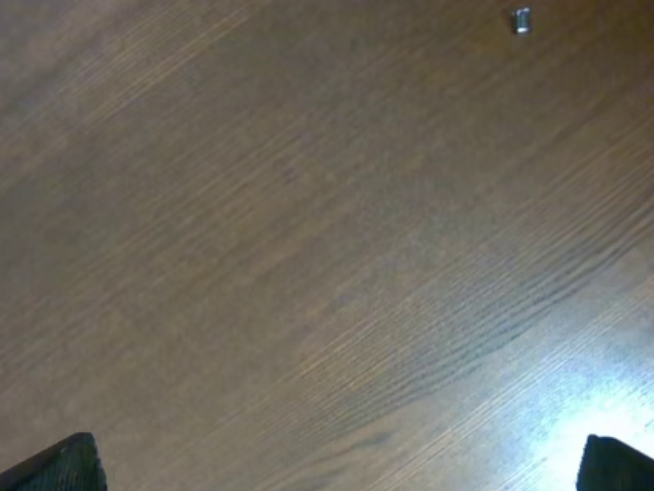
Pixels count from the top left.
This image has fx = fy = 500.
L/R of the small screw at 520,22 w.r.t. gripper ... right
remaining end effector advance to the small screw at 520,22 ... 31.0 cm
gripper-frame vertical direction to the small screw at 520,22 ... up
